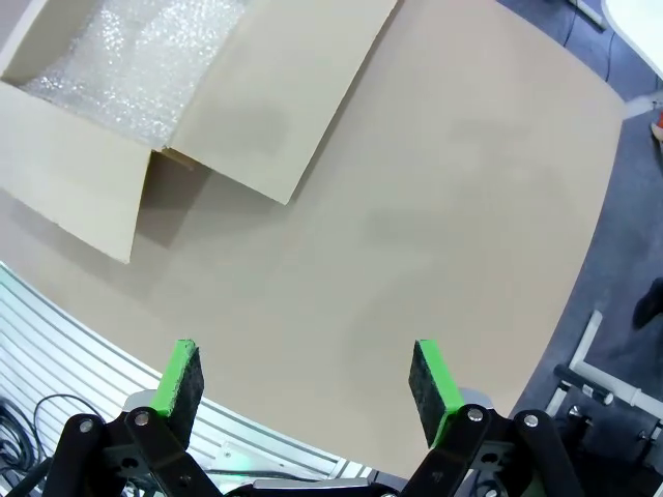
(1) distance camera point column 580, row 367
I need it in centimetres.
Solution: 119.8 cm
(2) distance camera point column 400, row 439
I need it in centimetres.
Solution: 39.3 cm
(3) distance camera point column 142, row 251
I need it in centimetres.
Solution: 37.4 cm
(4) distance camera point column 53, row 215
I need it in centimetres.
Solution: 31.2 cm
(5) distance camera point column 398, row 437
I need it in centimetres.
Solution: 39.3 cm
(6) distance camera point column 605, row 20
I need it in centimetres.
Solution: 122.9 cm
